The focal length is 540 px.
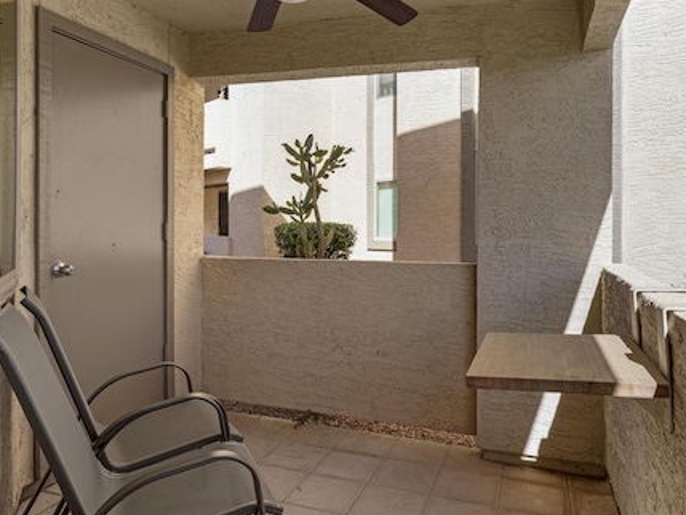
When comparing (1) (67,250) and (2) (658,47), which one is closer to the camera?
(1) (67,250)

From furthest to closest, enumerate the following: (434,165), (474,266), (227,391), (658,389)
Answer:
1. (434,165)
2. (227,391)
3. (474,266)
4. (658,389)

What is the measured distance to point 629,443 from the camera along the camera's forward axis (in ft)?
7.82

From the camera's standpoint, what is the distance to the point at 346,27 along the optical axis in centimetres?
353

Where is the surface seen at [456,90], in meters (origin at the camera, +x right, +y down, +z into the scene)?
(1.60, -2.36, 7.56)

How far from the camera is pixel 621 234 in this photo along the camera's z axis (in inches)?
123

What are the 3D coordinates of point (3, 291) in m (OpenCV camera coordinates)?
(-1.24, 0.12, 1.99)

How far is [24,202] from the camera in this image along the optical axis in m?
2.59

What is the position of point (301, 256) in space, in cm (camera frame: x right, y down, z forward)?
(-35, -1, 449)

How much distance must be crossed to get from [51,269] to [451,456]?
2.53m

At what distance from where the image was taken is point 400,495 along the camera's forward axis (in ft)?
9.46

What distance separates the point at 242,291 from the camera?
402 cm

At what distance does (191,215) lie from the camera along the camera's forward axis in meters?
3.98

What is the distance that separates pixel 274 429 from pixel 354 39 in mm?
2693

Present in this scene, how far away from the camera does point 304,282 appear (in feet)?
12.6

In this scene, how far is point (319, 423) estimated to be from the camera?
3.89 meters

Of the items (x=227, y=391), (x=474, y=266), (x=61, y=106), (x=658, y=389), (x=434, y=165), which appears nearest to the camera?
(x=658, y=389)

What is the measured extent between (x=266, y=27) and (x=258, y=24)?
60 millimetres

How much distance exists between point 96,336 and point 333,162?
2.56 m

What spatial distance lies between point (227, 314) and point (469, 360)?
5.85 feet

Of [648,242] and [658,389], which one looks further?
[648,242]

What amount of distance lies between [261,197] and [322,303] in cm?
604

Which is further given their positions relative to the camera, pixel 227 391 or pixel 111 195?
pixel 227 391
